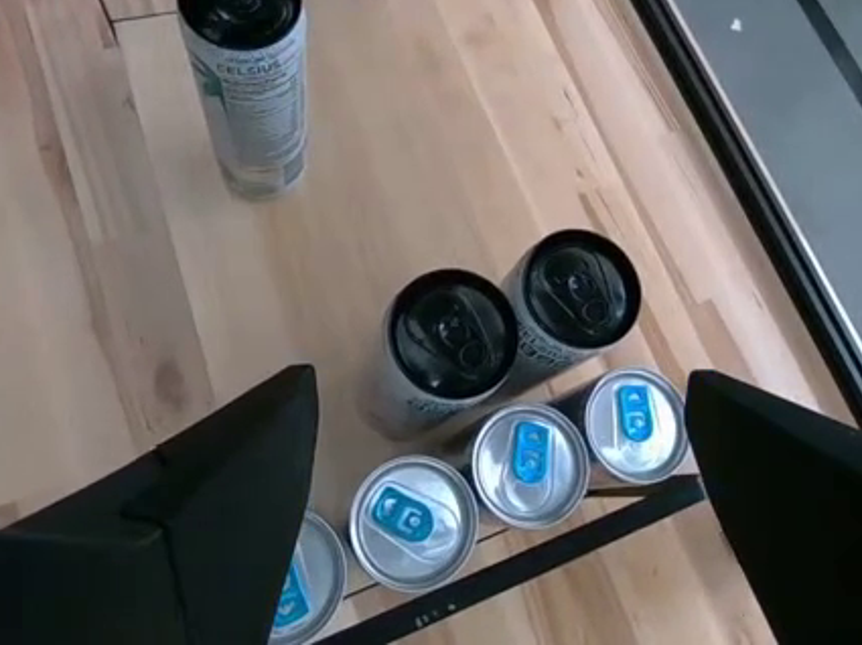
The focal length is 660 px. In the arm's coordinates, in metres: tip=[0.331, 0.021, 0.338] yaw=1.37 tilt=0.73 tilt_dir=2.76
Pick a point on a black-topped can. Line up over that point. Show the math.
Black-topped can: pixel (572, 287)
Where the gripper would land: (414, 467)
Offset right in the picture ≈ 0.064 m
Offset up in the picture ≈ 0.075 m
Picture right, in the arm's axes = (cos(yaw), sin(yaw)) = (cos(1.37), sin(1.37)) = (0.199, 0.980)
Picture up, in the arm's axes = (-sin(yaw), cos(yaw)) = (-0.980, 0.199)
Move = offset right * picture right + offset up * picture up = 0.064 * (0.199, 0.980) + 0.075 * (-0.980, 0.199) = (-0.061, 0.078) m
Goal = tip + move = (0.331, 0.021) + (-0.061, 0.078) = (0.270, 0.099) m
Distance to move = sqrt((-0.061)^2 + 0.078^2) = 0.099 m
Already lined up (within 0.02 m)? 0.099 >= 0.02, so no
